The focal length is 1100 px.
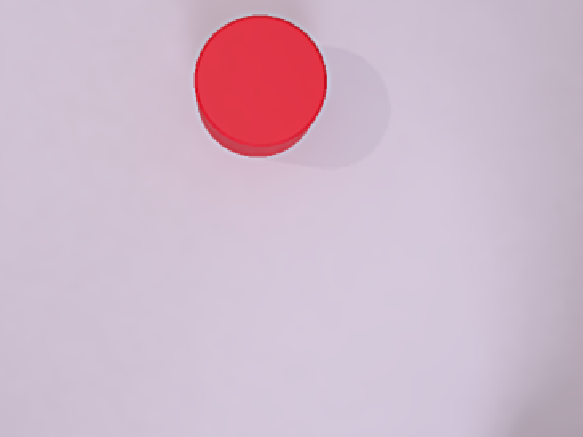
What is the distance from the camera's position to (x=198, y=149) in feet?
1.36

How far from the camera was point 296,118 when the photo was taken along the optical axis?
37.4cm

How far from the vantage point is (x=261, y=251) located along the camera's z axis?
1.363 ft

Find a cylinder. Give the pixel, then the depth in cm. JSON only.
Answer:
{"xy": [259, 85], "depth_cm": 37.4}

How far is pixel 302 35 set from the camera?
0.38 meters

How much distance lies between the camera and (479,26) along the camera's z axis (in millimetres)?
423

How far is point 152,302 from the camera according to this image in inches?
16.24

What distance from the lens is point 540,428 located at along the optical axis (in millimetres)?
420
